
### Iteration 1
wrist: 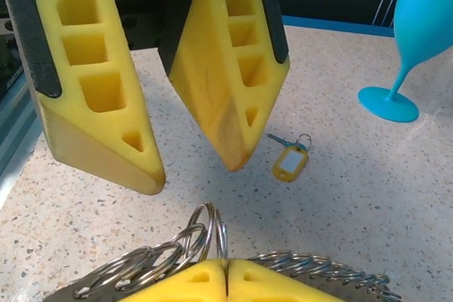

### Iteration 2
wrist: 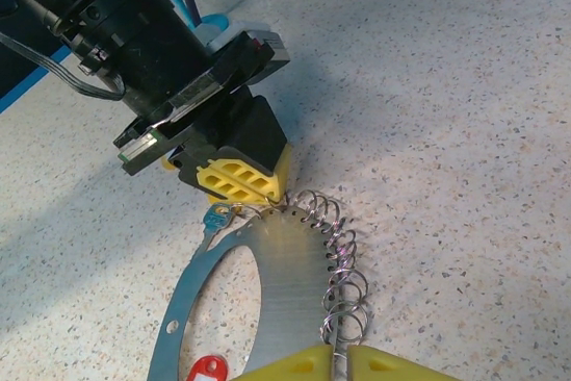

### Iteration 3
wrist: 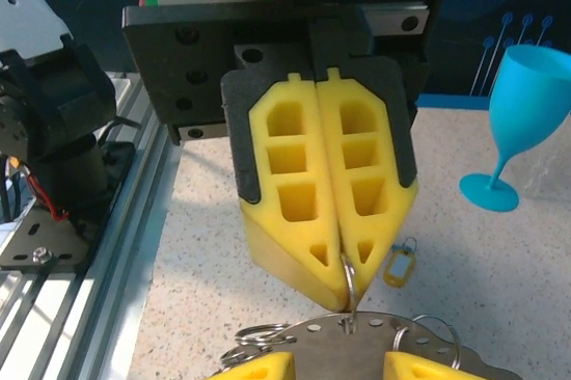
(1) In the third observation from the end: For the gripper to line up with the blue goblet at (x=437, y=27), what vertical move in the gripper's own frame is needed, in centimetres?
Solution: up by 2.7
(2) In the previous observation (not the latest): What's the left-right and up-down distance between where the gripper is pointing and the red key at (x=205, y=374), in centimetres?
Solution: left by 7.8, down by 11.9
